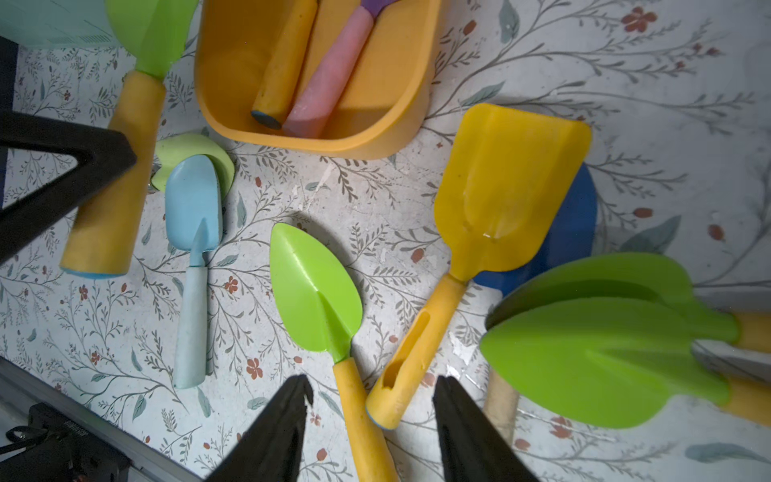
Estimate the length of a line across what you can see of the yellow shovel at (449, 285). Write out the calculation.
Actual size ~ 19.9 cm
Endpoints: (380, 425), (535, 114)
Apparent size = sqrt((535 - 380)**2 + (425 - 114)**2) = 347 px
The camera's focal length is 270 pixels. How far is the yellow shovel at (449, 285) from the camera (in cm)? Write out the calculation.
Depth = focal length * actual size / apparent size = 270 * 19.9 / 347 = 15.5 cm
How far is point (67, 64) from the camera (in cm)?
37.4
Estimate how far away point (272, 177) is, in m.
0.248
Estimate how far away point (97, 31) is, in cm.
30.4
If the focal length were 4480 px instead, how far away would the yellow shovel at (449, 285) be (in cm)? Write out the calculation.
Depth = focal length * actual size / apparent size = 4480 * 19.9 / 347 = 256.9 cm
